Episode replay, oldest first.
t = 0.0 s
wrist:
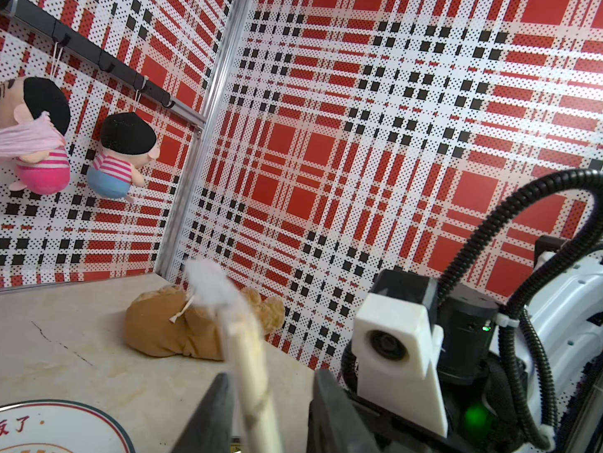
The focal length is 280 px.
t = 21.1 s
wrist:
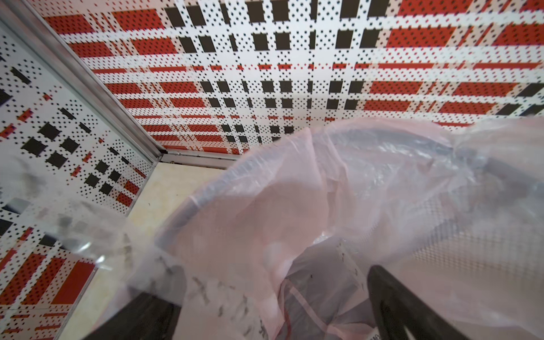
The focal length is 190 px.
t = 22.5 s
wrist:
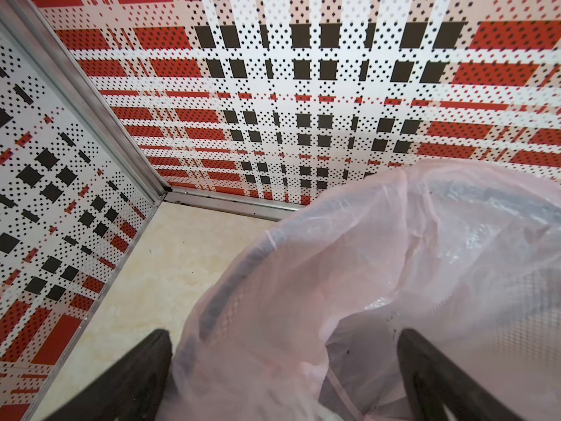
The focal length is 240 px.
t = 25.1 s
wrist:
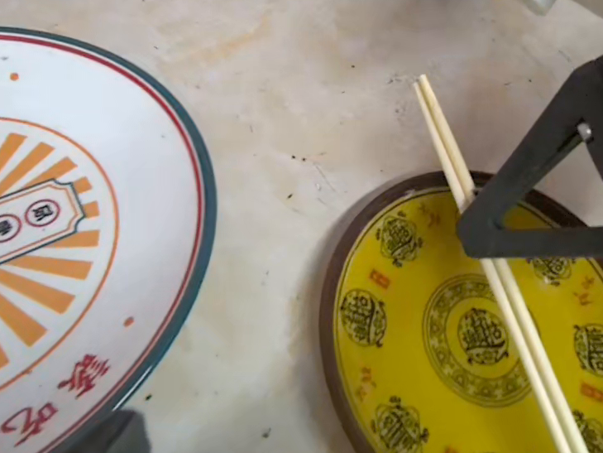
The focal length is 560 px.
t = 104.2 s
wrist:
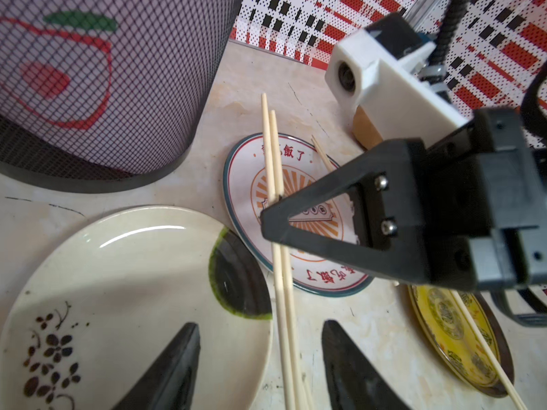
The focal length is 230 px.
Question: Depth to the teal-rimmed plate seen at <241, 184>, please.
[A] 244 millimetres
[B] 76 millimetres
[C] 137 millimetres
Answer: A

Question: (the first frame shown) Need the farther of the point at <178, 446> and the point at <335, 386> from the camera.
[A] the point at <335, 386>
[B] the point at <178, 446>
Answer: A

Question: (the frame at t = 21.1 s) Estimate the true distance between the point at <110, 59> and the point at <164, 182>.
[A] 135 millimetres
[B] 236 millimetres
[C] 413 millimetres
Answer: B

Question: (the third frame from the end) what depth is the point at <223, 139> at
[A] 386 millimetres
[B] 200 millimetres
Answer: A

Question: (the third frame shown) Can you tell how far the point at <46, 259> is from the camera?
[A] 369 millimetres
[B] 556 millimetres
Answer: A

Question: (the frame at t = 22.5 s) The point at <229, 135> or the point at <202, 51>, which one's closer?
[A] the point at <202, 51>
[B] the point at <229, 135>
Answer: A

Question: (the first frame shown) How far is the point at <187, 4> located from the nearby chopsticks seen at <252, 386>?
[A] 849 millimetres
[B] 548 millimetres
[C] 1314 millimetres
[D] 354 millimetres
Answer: A

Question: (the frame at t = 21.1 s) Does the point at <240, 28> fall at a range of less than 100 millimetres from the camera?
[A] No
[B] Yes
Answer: A

